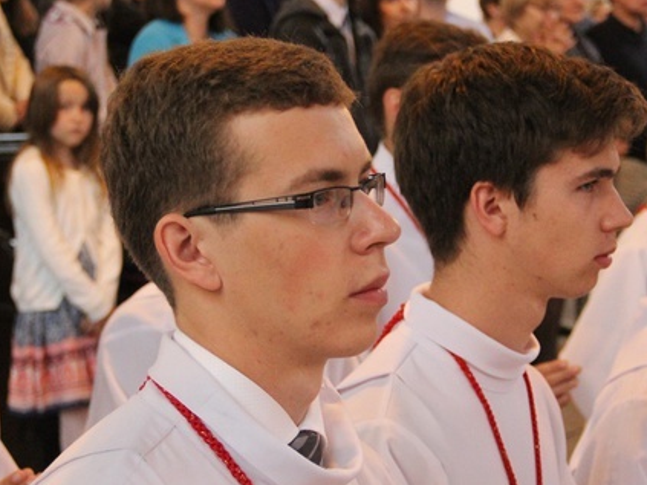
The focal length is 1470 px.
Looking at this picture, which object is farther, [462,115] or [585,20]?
[585,20]

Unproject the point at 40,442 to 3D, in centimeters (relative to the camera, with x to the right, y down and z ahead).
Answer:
(-112, 79, 582)

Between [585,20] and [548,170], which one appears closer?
[548,170]

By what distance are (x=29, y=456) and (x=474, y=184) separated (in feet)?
11.8

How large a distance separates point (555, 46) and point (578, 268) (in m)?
5.24

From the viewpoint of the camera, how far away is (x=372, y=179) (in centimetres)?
186

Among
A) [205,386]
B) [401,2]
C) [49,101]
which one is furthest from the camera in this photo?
[401,2]

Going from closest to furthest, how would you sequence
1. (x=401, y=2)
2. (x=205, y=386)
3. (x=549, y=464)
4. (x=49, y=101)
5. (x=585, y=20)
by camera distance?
(x=205, y=386), (x=549, y=464), (x=49, y=101), (x=401, y=2), (x=585, y=20)

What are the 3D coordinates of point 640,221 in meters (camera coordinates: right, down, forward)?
(1.04, -0.07, 4.80)

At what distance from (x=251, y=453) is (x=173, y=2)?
17.1ft

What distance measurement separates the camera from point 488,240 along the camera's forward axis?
261cm

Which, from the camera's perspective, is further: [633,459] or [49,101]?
[49,101]

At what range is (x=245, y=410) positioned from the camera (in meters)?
1.76

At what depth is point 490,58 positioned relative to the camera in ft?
8.92

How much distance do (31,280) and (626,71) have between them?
16.5 feet

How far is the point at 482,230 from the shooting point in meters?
2.62

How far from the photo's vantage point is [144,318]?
12.2 feet

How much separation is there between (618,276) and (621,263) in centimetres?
5

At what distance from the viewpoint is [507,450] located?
2.53 metres

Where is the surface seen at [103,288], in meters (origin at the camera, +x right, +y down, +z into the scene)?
(-0.87, 0.18, 5.84)

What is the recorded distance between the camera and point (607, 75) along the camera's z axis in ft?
8.87

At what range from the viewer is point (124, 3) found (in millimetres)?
8255

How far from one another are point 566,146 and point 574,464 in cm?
73
